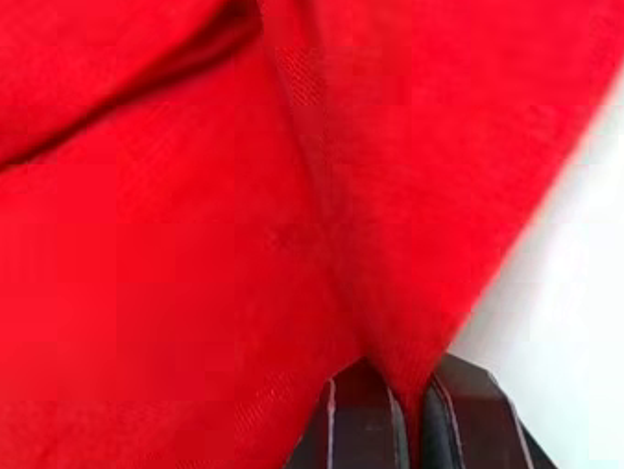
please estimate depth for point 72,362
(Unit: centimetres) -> 11.0
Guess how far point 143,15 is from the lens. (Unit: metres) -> 0.125
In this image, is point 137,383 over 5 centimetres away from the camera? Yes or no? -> yes
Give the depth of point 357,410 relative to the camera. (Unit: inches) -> 2.8
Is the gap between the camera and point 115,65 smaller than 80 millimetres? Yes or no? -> no
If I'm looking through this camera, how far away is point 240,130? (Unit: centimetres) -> 11.8
